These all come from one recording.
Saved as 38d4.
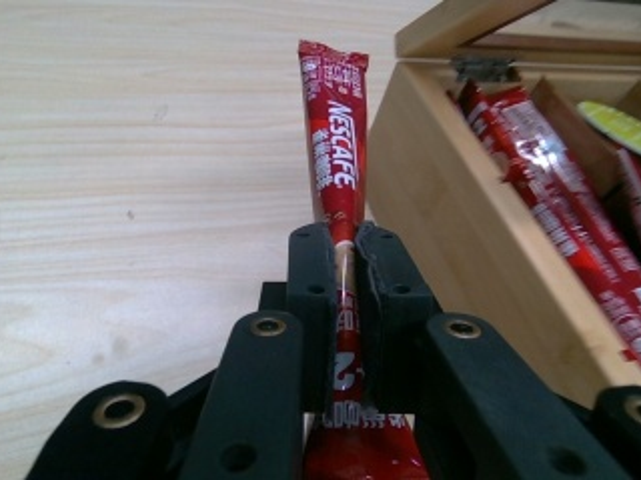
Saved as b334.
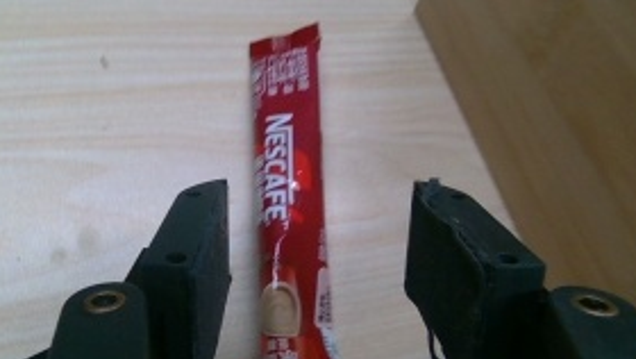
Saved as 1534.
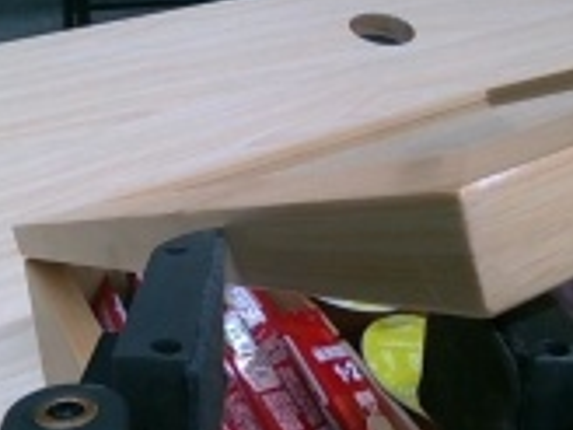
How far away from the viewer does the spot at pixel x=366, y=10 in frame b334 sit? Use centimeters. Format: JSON {"value_cm": 20.9}
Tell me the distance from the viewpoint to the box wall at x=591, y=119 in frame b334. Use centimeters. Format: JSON {"value_cm": 13.3}
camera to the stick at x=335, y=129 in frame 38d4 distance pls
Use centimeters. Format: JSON {"value_cm": 11.3}
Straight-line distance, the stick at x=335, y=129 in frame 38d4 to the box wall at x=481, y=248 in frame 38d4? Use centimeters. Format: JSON {"value_cm": 8.2}
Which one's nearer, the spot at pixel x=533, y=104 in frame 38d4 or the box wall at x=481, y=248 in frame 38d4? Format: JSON {"value": "box wall at x=481, y=248 in frame 38d4"}
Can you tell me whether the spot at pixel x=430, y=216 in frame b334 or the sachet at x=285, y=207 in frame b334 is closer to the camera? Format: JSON {"value": "spot at pixel x=430, y=216 in frame b334"}
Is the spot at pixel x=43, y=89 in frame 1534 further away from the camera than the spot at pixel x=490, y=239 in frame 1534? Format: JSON {"value": true}
